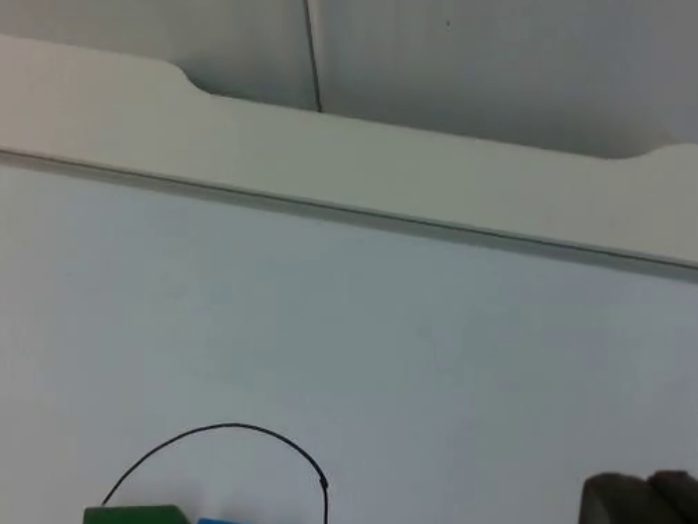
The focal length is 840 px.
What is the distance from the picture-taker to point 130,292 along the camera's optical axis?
58.6cm

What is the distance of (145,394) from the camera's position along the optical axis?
0.54 metres

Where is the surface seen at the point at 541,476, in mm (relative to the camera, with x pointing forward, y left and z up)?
(487, -111, -124)

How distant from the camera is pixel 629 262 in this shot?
0.57 metres

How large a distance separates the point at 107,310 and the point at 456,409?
0.25 metres

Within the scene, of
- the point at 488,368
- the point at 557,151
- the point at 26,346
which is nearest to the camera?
the point at 488,368

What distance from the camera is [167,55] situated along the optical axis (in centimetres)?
72.5

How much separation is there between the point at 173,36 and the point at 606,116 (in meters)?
0.35

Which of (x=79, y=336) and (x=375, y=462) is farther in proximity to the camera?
(x=79, y=336)

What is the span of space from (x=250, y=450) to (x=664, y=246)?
1.014ft

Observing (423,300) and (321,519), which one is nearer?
(321,519)

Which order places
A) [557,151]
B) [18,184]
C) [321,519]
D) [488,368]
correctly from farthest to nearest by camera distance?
1. [557,151]
2. [18,184]
3. [488,368]
4. [321,519]

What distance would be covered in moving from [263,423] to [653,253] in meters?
0.28

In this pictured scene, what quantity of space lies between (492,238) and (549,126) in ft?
0.46

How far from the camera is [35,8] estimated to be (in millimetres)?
716

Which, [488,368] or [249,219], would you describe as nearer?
[488,368]

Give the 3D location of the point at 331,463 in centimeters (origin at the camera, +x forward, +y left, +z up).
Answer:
(50.1, 1.1, -12.1)

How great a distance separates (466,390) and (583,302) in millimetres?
101

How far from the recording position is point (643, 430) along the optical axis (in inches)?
19.68

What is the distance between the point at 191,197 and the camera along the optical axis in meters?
0.63

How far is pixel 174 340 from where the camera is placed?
1.835 ft

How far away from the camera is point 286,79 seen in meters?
0.71

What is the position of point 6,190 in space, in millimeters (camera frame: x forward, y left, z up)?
(653, 266, 56)
